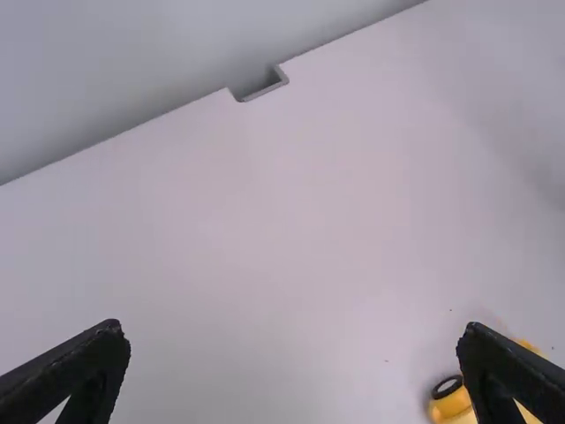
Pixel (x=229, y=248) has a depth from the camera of 0.311 metres.
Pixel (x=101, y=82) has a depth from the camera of 0.334 metres.
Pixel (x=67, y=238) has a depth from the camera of 0.314 metres.
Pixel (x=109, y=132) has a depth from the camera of 0.380 metres.
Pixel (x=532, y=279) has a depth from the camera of 0.300 metres.
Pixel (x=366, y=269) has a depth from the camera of 0.303 metres.
